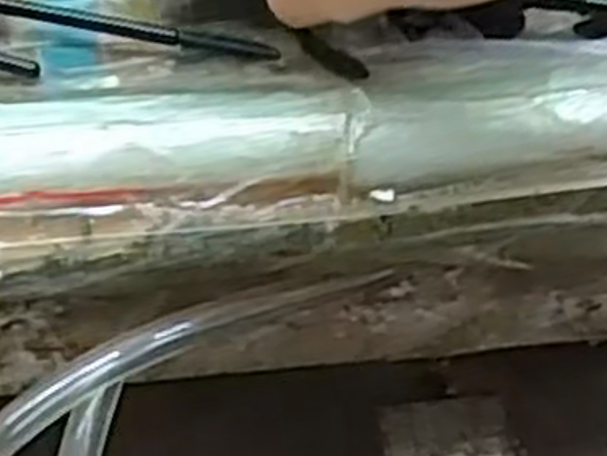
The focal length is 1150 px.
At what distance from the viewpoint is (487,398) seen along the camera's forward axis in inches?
12.40

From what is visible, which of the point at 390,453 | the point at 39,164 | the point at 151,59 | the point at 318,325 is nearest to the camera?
the point at 39,164

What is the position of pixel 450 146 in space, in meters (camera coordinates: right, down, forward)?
(0.031, -0.017, 0.247)

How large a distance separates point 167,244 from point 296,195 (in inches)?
1.16

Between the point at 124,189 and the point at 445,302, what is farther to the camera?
the point at 445,302

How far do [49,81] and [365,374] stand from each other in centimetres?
12.1

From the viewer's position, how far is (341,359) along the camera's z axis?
33.6 cm

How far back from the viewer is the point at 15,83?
270 mm

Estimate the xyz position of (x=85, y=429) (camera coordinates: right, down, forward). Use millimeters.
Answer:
(-47, 43, 241)

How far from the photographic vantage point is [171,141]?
9.40 inches

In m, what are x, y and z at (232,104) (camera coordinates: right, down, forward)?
(-0.015, -0.026, 0.247)

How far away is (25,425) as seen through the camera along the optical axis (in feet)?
0.79

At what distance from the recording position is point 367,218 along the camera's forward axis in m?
0.25

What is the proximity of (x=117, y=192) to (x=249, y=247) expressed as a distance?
3.1 cm

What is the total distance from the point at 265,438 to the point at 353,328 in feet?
0.15

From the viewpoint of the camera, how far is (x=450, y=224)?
25.4cm

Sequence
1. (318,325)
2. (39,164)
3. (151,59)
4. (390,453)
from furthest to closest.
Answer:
(318,325)
(390,453)
(151,59)
(39,164)

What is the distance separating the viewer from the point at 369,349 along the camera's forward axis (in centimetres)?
33.8

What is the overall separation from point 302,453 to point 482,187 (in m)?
0.10

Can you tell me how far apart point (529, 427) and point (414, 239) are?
90 mm

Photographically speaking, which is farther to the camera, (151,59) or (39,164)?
(151,59)

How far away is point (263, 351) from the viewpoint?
0.33m

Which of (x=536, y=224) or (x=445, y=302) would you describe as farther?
(x=445, y=302)
